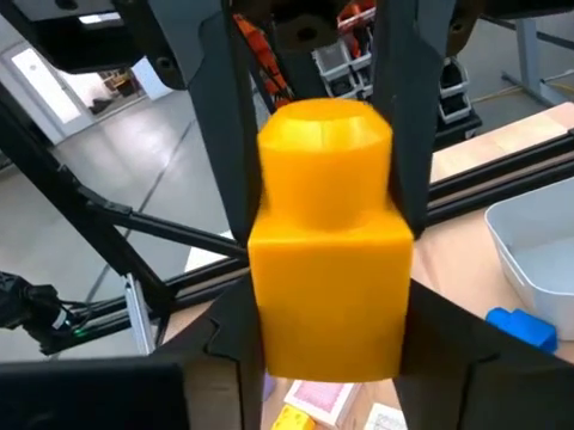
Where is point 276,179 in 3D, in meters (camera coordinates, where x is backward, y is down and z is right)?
(-0.077, -0.007, -0.002)

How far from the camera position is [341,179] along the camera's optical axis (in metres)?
0.07

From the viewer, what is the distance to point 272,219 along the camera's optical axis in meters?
0.08

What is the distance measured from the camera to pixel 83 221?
0.55 metres

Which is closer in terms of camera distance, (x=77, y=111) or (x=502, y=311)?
(x=502, y=311)

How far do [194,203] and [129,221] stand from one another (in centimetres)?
246.4

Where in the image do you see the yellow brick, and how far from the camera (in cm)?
(325,239), 7.5 cm

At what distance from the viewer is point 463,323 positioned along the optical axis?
0.07 meters

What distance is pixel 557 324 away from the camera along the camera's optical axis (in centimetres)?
35.3

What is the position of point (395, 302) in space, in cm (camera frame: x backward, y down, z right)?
(-7.9, 1.8, 2.2)

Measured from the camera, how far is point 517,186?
1.740 feet

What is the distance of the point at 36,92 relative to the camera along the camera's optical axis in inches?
183.80

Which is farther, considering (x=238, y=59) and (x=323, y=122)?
(x=238, y=59)

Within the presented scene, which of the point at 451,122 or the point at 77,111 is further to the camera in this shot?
the point at 77,111

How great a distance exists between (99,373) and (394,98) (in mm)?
76

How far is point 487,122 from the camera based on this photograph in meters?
2.25

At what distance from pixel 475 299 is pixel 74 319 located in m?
0.68

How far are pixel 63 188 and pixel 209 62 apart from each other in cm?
51.5
